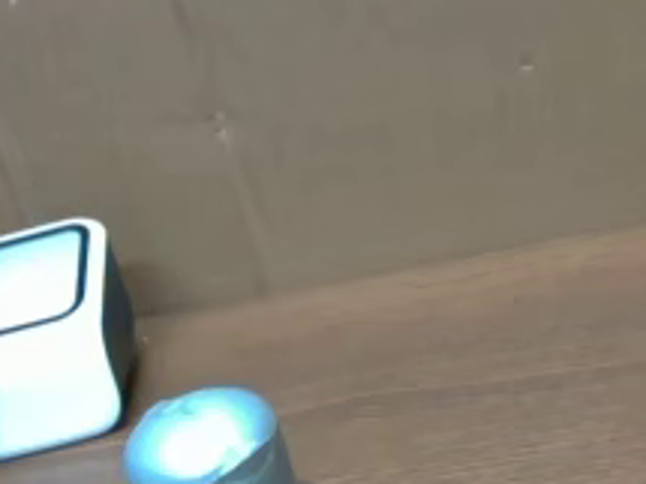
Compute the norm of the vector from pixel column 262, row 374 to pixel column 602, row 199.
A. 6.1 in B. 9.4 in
B

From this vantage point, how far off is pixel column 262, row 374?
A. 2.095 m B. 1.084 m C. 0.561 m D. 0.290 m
C

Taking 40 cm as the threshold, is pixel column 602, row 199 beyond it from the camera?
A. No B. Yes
B

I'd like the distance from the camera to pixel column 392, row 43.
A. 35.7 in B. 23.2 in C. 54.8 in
B

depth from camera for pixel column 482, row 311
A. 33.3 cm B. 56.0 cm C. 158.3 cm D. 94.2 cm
B

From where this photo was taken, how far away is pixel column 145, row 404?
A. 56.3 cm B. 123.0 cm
A

